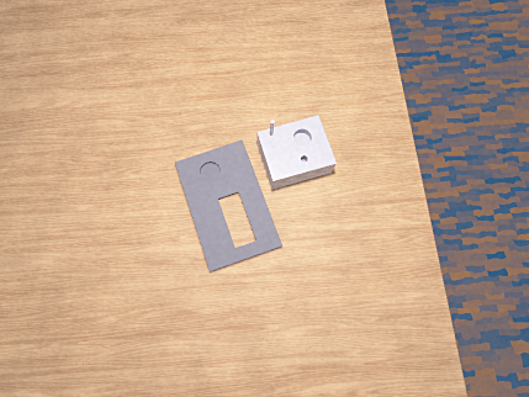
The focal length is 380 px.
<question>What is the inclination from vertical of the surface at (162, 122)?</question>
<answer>90°</answer>
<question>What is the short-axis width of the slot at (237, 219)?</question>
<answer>3.9 centimetres</answer>
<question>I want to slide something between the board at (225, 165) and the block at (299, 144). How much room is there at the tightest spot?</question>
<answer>1.9 centimetres</answer>
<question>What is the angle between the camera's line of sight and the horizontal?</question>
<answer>74°</answer>
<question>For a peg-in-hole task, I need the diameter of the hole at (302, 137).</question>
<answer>3.3 centimetres</answer>
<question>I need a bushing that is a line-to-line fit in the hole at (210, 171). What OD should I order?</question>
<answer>3.9 centimetres</answer>
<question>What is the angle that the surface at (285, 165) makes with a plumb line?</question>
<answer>90°</answer>
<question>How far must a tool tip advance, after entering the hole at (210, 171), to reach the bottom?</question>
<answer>0.6 centimetres</answer>
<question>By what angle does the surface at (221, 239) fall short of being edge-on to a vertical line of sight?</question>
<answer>90°</answer>
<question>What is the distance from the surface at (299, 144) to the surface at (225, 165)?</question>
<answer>14.0 centimetres</answer>
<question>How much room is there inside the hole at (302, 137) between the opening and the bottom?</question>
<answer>1.6 centimetres</answer>
